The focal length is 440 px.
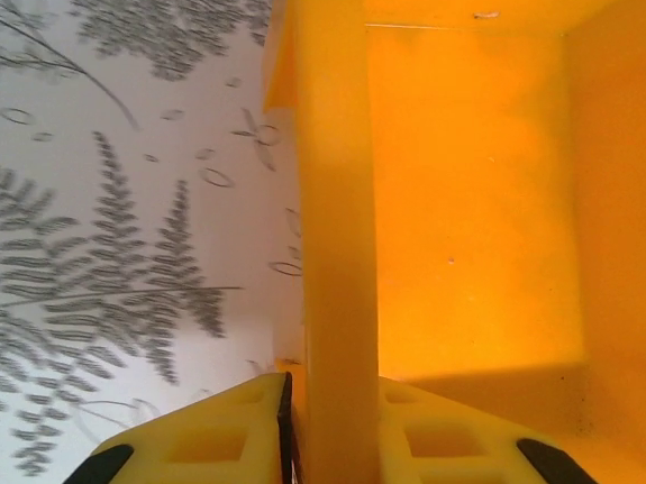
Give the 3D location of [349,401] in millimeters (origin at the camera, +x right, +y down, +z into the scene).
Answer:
(4, 23, 63)

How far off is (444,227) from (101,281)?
0.109 meters

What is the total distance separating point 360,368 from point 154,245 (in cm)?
9.0

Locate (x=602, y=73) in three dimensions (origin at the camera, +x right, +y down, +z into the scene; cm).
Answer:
(9.3, -5.6, 14.5)

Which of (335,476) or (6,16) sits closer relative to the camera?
(335,476)

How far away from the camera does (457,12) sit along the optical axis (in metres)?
0.141

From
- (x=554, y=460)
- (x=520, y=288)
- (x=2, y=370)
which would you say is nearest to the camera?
(x=554, y=460)

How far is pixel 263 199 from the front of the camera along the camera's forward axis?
0.138m

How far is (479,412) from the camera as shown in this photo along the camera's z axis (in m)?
0.072

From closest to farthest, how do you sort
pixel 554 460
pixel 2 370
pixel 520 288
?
pixel 554 460, pixel 2 370, pixel 520 288

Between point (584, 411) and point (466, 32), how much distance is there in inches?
5.46

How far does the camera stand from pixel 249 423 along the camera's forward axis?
70 millimetres

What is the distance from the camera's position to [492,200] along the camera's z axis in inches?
5.96

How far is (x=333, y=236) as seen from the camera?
63 millimetres

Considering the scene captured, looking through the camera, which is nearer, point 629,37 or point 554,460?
point 554,460

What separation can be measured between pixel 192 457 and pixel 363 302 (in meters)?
0.038

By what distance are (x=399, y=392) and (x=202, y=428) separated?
35 mm

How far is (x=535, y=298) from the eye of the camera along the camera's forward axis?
0.506ft

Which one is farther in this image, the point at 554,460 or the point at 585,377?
the point at 585,377

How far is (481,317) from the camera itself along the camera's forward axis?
0.493ft

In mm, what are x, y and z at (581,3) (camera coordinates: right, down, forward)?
(84, -77, 141)

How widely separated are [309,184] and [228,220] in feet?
0.257

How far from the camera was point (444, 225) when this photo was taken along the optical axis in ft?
0.484
